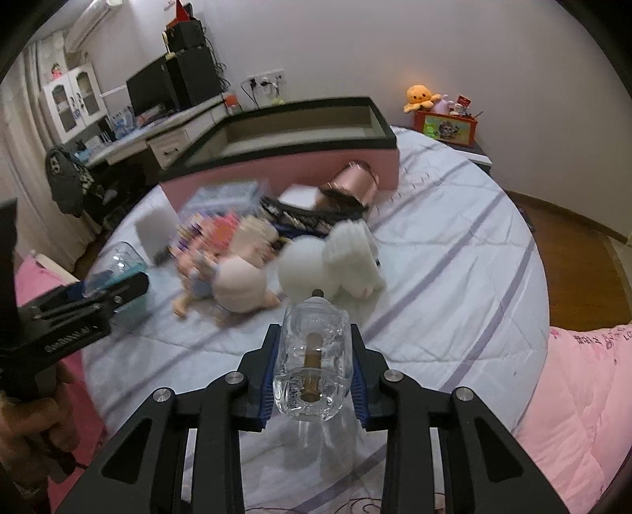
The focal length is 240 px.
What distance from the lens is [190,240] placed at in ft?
0.639

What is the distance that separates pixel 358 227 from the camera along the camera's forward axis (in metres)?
0.137

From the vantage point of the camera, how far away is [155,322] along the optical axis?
0.172 metres

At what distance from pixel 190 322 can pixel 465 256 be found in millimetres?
224

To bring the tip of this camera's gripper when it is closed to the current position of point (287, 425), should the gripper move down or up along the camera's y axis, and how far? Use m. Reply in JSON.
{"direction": "down", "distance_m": 0.049}

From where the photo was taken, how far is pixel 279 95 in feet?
3.868

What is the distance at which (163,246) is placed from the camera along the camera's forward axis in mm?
210

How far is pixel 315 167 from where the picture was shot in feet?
0.754

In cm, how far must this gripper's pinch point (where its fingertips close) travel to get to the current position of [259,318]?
5.2

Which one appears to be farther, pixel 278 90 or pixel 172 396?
pixel 278 90

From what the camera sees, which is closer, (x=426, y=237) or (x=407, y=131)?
(x=426, y=237)

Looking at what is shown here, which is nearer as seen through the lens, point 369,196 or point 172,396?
point 172,396

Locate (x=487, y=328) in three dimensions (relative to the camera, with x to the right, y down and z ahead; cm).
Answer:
(11.8, 3.8, 12.9)

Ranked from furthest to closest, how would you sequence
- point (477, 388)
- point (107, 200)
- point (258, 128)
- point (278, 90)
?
point (107, 200)
point (278, 90)
point (258, 128)
point (477, 388)

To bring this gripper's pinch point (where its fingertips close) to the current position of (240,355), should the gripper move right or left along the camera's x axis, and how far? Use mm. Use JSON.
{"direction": "left", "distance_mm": 47}

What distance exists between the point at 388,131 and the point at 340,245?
0.177 metres

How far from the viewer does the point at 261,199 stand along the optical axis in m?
0.204

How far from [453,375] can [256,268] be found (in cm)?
14.4

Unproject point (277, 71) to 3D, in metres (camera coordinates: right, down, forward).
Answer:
(-0.201, -1.173, 1.067)

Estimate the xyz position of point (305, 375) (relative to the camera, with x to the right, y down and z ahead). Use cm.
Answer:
(-0.2, 3.8, 8.5)

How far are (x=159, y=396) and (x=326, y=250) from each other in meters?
0.116

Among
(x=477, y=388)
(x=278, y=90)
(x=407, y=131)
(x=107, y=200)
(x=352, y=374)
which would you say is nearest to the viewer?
(x=352, y=374)

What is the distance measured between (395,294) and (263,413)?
4.82 inches

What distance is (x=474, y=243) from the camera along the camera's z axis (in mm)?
177

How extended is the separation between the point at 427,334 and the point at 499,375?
5.9cm

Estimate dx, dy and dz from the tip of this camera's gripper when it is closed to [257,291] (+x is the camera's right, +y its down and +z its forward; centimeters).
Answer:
(-3.7, -2.3, 3.1)

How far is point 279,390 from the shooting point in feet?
0.281
